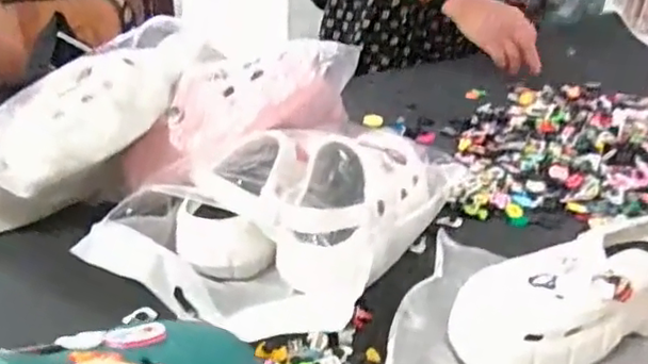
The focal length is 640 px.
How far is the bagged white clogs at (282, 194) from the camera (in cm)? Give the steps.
Opposite edges: (89, 229), (427, 229)
True size ~ 35.8 cm
Size in pixels = 427 - 89 = 338 px
Distance from the camera = focal length * true size / size in pixels = 640 * 35.8 / 338 = 67.8 cm
